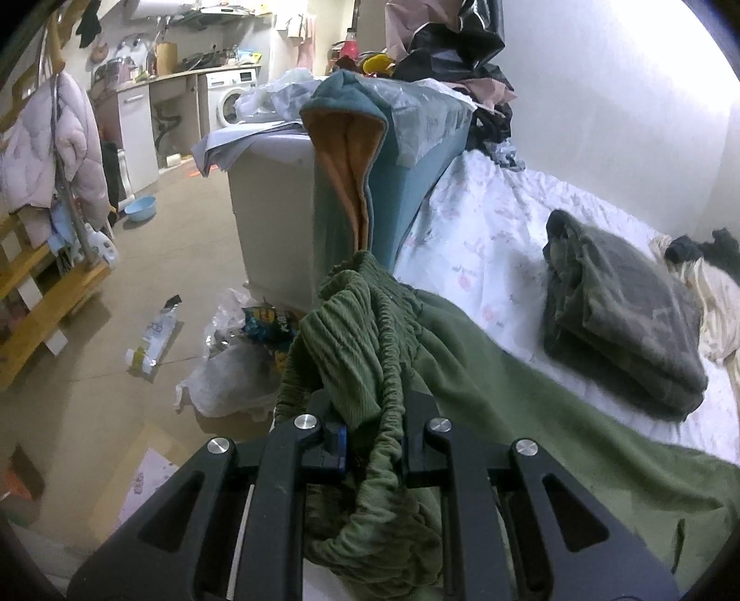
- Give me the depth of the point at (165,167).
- Roughly 162.5 cm from the viewpoint.
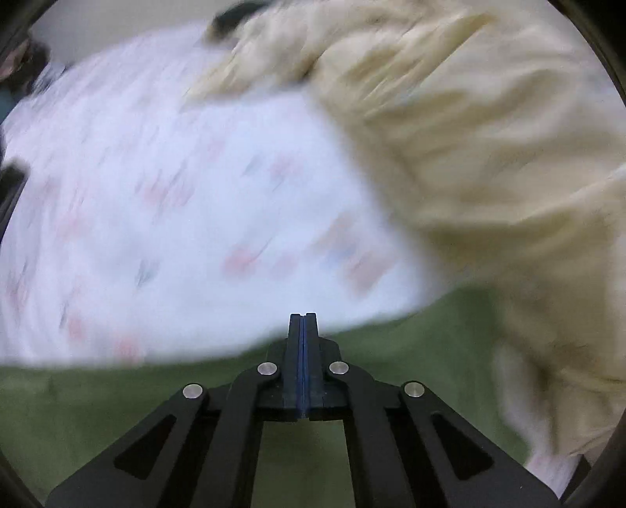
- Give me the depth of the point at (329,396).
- Roughly 6.8 cm from the viewpoint.
